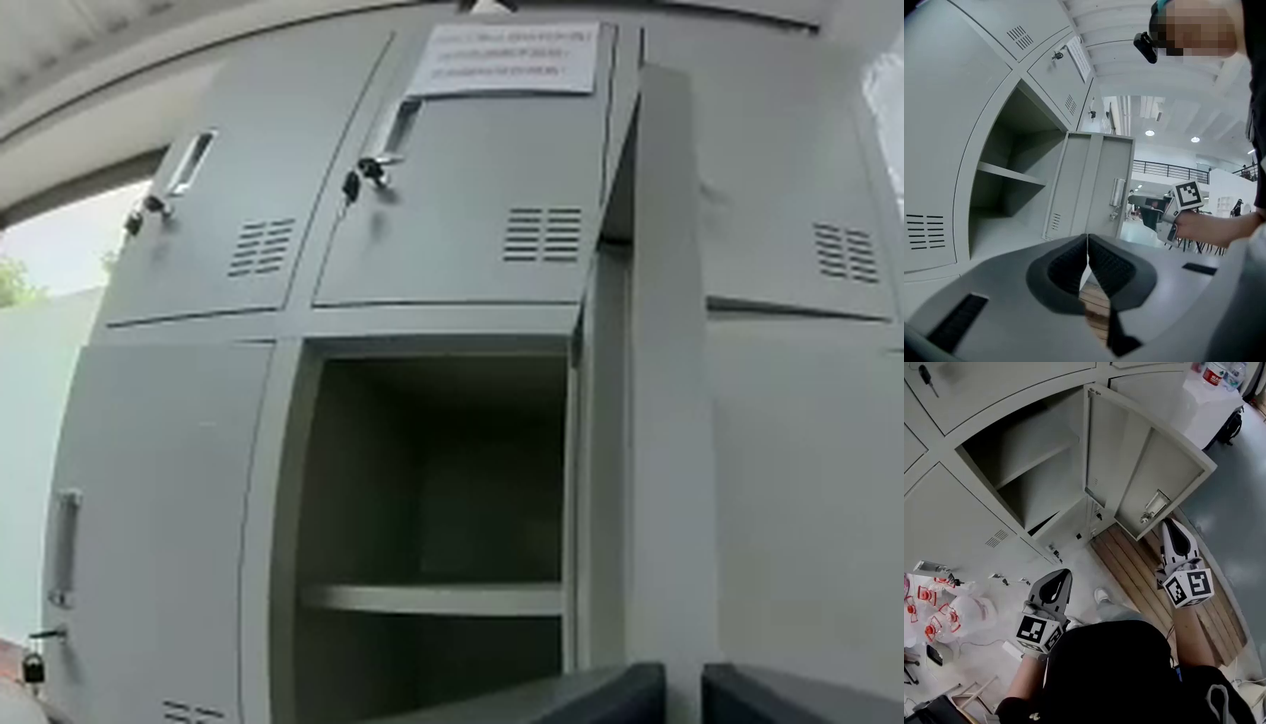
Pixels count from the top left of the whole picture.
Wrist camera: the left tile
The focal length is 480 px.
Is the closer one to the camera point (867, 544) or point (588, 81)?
point (867, 544)

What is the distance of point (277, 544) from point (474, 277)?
280 mm

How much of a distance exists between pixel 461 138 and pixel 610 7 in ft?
4.043

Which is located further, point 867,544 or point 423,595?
point 423,595

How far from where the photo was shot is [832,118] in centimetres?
41.5

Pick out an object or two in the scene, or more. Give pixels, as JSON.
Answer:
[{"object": "door", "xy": [660, 395]}]

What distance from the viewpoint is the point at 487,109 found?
0.533 m

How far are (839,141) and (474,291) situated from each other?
43.4 cm

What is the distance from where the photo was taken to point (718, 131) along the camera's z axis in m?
0.436

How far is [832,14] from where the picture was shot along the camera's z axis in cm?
100.4

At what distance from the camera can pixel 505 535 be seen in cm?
73.6

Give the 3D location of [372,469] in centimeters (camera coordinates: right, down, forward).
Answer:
(-9.9, 12.5, 60.9)

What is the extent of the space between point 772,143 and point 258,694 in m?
0.705

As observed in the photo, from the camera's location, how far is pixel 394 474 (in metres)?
0.688

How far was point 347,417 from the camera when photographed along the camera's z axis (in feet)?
1.787

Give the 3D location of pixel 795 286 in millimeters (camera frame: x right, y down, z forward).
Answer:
(288, -78, 347)

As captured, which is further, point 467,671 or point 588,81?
point 467,671

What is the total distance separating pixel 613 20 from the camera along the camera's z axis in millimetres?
562
